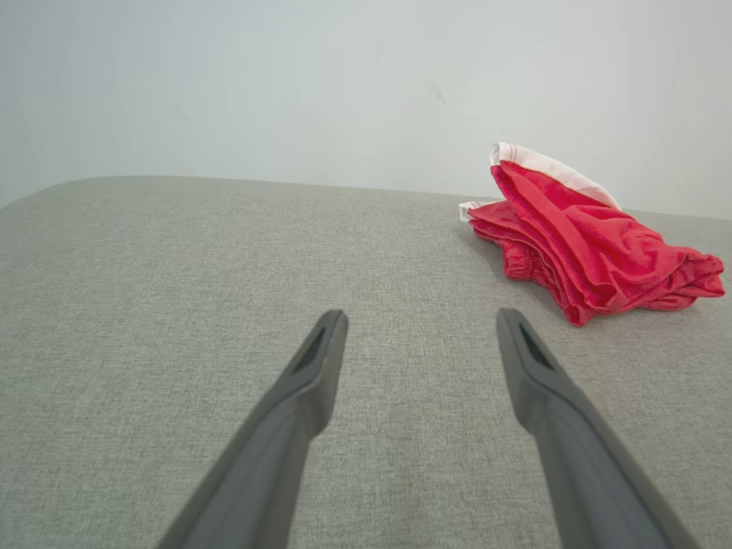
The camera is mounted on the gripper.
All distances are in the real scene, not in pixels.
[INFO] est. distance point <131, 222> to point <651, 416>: 0.400 metres
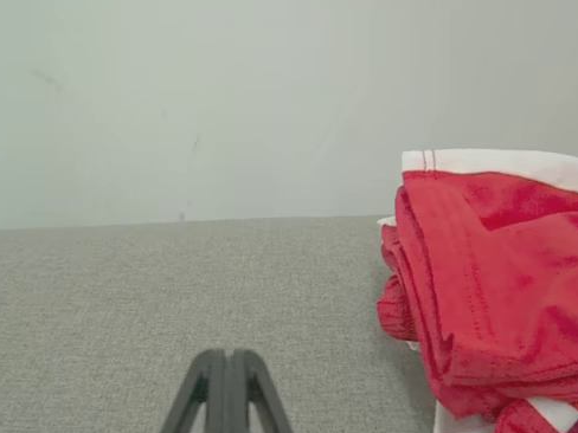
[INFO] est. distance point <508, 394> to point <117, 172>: 0.579 metres
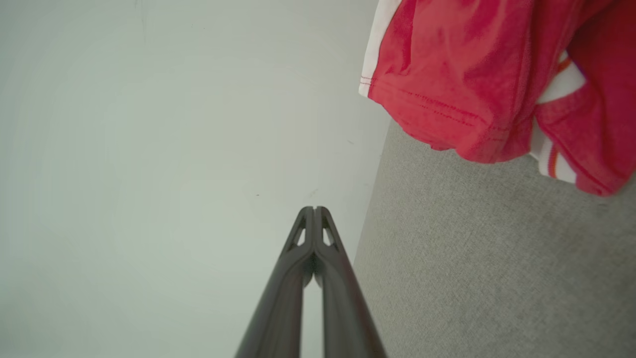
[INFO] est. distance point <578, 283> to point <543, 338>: 0.039 metres
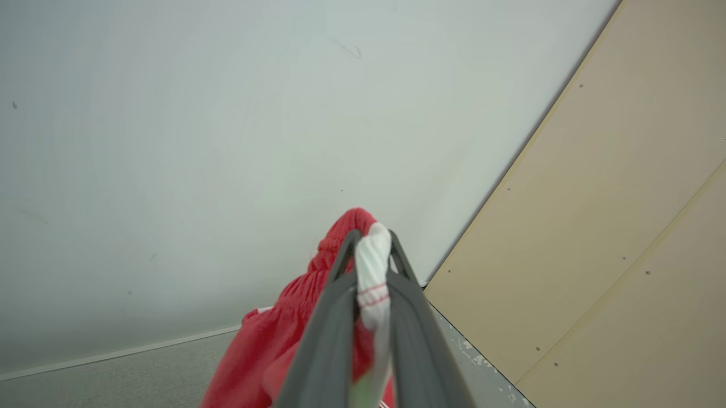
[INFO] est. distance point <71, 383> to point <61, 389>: 0.011 metres
